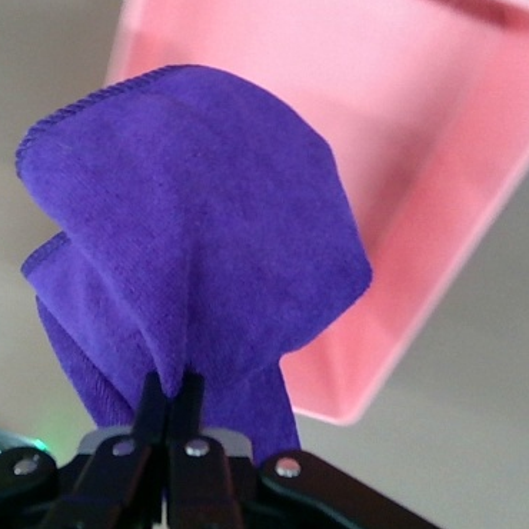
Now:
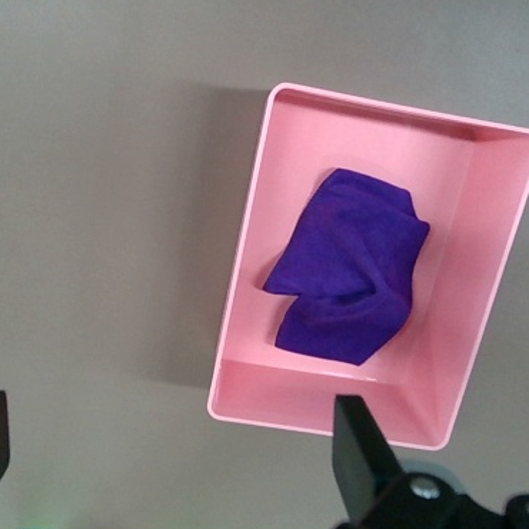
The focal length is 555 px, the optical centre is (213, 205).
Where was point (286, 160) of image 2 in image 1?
[218, 13]
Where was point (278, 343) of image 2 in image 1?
hidden
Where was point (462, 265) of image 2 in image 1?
[436, 204]
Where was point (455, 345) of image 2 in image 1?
[398, 306]
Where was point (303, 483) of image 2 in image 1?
hidden
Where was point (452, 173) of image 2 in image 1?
[458, 72]
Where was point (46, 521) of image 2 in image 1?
out of view
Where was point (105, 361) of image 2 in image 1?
out of view
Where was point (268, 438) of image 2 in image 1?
hidden
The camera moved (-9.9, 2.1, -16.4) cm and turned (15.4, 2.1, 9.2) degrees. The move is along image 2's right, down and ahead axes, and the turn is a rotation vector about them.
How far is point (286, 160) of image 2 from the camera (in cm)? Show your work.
Match in image 1: (218, 13)
Lens distortion: small
Corrected for the turn = (218, 13) rotated by (-15.4, -2.1, -9.2) degrees = (180, 172)
Parallax in x = 180 − 286 = -106 px
Pixels from centre = 180 − 213 = -33 px
Depth = (focal length × move right − pixels from centre × move ahead) / parallax = (555 × (-9.9) − (-33) × (-16.4)) / (-106) = (-5494.5 − 541.2) / (-106) = -6035.7 / (-106) = 56.9 cm
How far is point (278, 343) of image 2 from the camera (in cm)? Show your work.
Match in image 1: hidden, so can't triangulate
Estimated depth ≈ 61.0 cm
